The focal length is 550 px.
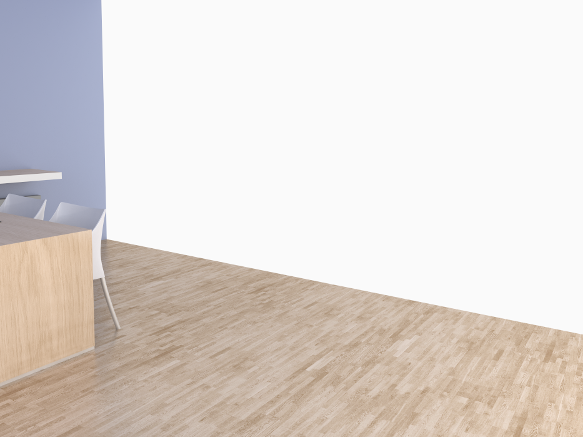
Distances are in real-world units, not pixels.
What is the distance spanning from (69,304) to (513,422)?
2373 mm

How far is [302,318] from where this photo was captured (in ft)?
12.8

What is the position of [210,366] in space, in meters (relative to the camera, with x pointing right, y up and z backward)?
(-0.45, -0.82, -3.09)

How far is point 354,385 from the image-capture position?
9.61 ft

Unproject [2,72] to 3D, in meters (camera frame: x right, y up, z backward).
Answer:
(-2.61, 1.32, -4.95)

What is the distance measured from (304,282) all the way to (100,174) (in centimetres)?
274

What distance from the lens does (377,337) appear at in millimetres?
3601

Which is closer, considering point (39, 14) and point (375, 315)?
point (375, 315)

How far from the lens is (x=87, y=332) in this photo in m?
3.21

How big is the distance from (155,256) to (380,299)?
7.68 feet

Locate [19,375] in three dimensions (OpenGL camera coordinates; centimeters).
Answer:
(-141, -81, -287)

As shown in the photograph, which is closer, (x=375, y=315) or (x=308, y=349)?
(x=308, y=349)

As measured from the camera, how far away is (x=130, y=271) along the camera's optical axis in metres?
4.95

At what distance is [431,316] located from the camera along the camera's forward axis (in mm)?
4026

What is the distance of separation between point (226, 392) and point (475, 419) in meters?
1.21

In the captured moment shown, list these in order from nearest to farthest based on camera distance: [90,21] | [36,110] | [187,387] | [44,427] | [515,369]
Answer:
[44,427] < [187,387] < [515,369] < [36,110] < [90,21]

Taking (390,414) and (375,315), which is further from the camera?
(375,315)

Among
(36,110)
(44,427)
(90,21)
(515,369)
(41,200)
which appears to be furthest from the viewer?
(90,21)

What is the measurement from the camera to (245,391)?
2.83m

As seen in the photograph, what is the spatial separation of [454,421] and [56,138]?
460cm

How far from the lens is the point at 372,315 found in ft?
13.1

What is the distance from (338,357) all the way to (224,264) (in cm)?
223

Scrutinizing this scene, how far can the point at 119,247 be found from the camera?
5806mm
